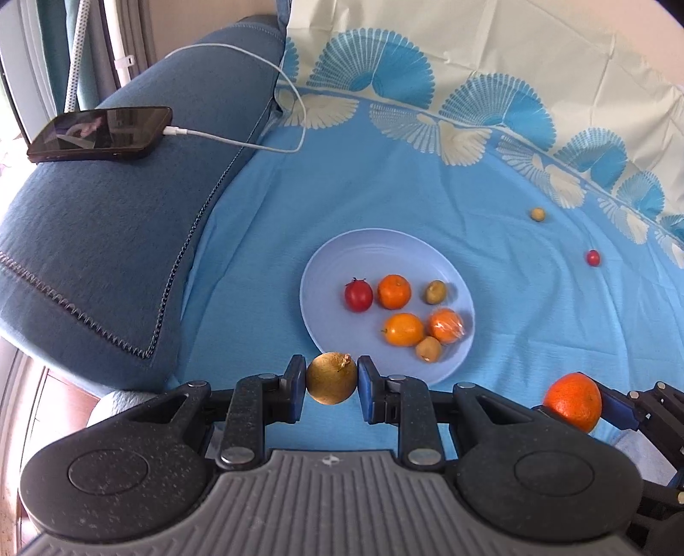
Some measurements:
<question>Given the phone located at (101, 134) and the golden-brown round fruit located at (331, 377), return the one closer to the camera.</question>
<answer>The golden-brown round fruit.</answer>
<question>Using depth, how far is the golden-brown round fruit located at (331, 377) from the small yellow fruit located at (538, 214)?</question>
<answer>52.1 cm.</answer>
<question>Give the depth of the small yellow fruit located at (538, 214) relative to the camera.</question>
<answer>46.5 cm.</answer>
<question>Camera distance of the small red fruit located at (593, 258)?</question>
<answer>44.1 cm.</answer>
<question>Report the depth value at the point at (475, 113).</question>
<answer>56.0 cm.</answer>
<question>The pale blue plate located at (342, 252) or the backrest located at (470, 51): which one is farther away from the camera?</question>
<answer>The backrest.</answer>
